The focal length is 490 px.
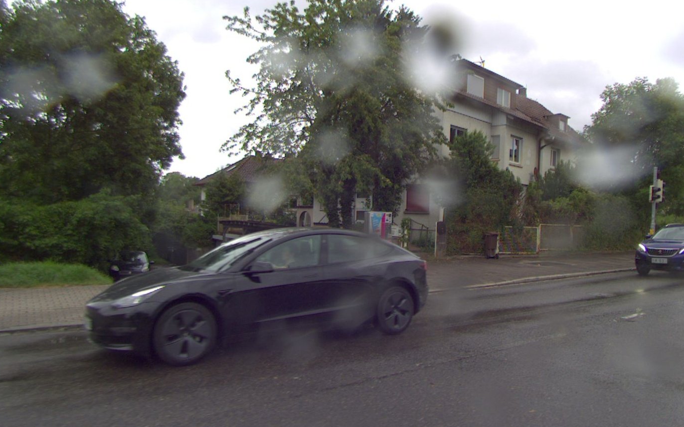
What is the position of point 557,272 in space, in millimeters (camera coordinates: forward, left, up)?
(14098, -6310, -1652)

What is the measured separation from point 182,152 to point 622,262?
1293 inches

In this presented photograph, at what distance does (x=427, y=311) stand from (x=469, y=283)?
5.14 meters

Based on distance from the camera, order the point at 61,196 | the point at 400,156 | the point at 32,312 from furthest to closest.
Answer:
the point at 61,196 → the point at 400,156 → the point at 32,312

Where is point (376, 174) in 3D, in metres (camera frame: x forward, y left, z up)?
(19.45, -1.37, 1.50)

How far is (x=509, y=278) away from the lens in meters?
12.8

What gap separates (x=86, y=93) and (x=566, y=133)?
28085mm

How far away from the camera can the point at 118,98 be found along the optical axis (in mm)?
20630

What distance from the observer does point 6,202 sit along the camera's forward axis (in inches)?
728

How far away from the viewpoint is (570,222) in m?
20.8

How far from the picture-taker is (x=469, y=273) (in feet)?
42.4

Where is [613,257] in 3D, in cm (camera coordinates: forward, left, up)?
(1836, -1040, -160)

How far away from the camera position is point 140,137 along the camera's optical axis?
2127cm

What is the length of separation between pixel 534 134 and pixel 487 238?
13684mm

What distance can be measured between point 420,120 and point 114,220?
1335 cm

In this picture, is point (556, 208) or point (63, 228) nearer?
point (63, 228)

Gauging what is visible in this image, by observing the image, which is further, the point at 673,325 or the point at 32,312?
the point at 32,312

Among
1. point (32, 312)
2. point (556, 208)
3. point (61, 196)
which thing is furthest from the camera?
point (61, 196)

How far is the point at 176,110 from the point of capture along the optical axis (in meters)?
36.7

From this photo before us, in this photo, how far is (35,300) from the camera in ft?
27.9

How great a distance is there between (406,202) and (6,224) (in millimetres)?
17185

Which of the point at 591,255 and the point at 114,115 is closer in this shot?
the point at 591,255

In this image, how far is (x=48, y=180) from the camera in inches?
818
